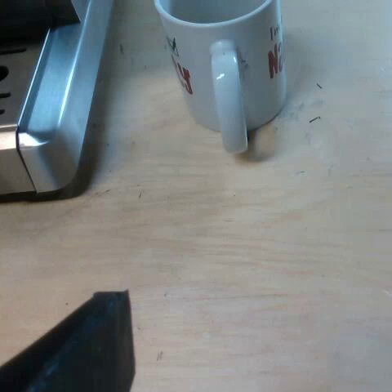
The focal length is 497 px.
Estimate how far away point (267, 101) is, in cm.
36.6
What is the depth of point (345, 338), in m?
0.281
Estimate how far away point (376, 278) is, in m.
0.301
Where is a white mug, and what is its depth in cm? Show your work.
Position in the image: (245, 57)
Opposite edges: (178, 77), (285, 69)
Apparent size = sqrt((285 - 178)^2 + (77 - 69)^2) = 107 px
Physical size: about 7.6 cm
Depth = focal length * physical size / apparent size = 497 * 7.6 / 107 = 35.3 cm
